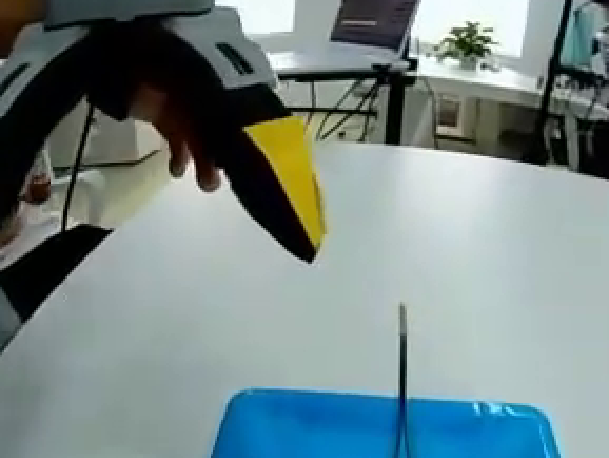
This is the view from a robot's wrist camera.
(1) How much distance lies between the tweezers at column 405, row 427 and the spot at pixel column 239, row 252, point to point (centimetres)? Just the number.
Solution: 24.3
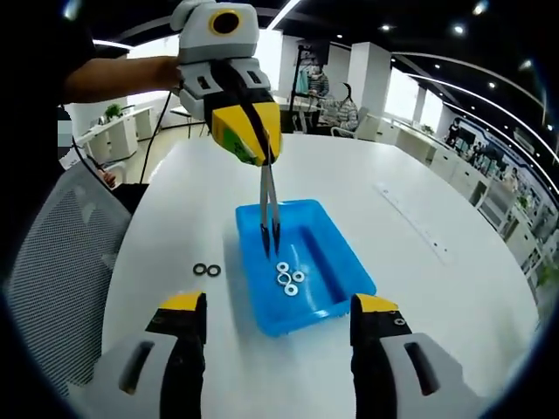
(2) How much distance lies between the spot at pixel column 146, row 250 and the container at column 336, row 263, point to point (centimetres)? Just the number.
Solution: 28.1
